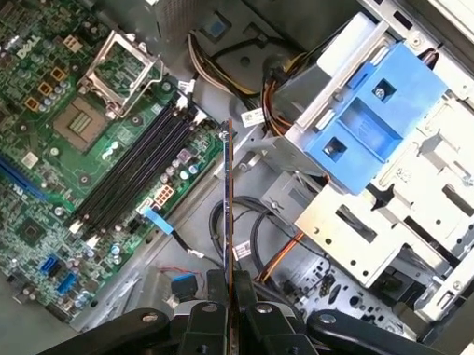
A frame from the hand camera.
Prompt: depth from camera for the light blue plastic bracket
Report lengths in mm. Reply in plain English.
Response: Around 213 mm.

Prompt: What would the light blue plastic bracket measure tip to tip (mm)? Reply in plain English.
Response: around 83 mm

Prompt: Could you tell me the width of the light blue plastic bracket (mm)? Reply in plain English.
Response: Approximately 42 mm.

